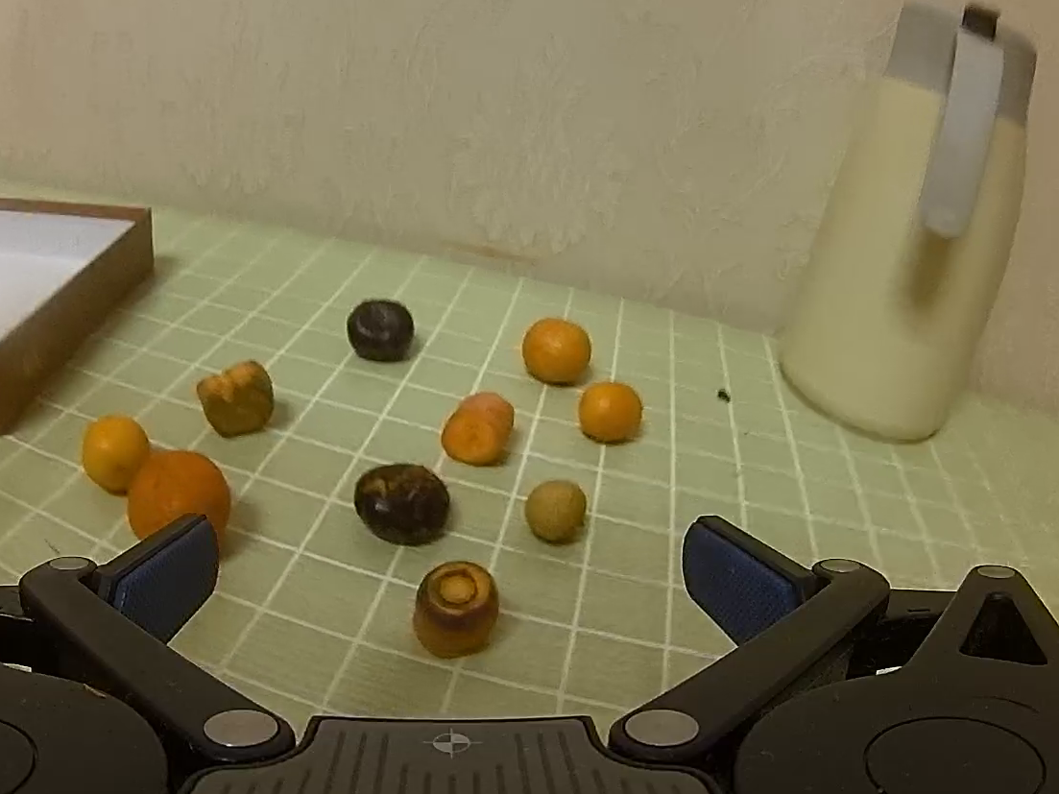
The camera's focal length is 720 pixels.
grip width for the stubby chunk at pixel (x=457, y=609) (mm) ... 30
the empty brown box at pixel (x=67, y=318) depth estimate (mm) ... 372
Euclidean distance the cream jug at pixel (x=904, y=281) to the green checked tablecloth at pixel (x=740, y=453) (mm) ... 144
camera-to-stubby chunk at pixel (x=457, y=609) distance (mm) ... 237
